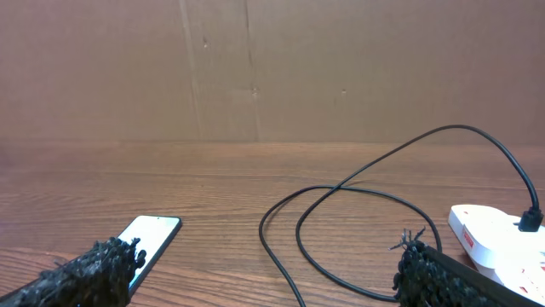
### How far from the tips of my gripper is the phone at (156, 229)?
Estimated at 0.340 m.

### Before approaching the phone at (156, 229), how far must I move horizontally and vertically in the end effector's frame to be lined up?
It's 0.161 m left and 0.188 m down.

